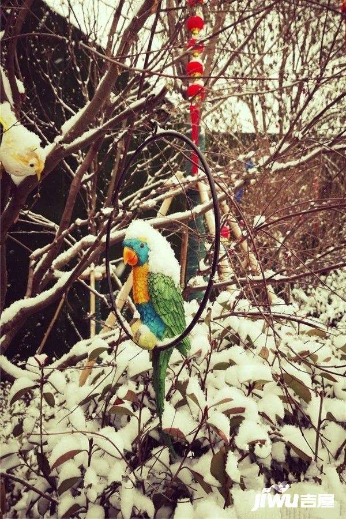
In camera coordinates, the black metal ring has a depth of 55.7 centimetres.
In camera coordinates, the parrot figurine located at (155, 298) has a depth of 64.4 centimetres.
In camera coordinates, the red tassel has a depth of 111.4 centimetres.
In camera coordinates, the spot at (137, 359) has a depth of 80.6 centimetres.
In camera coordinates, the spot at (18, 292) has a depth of 165.8 centimetres.
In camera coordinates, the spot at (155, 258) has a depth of 64.7 centimetres.
